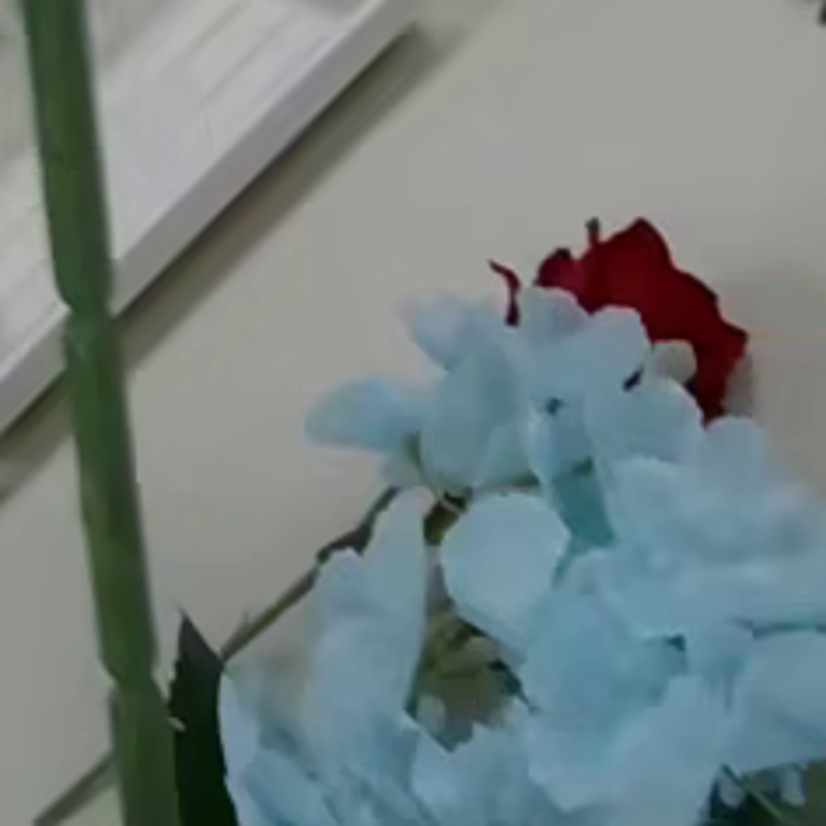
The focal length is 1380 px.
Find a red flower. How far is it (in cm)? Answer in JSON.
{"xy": [638, 267], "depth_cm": 44.4}
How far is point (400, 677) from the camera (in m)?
0.338
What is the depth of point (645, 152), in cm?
55.0
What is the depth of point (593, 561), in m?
0.332
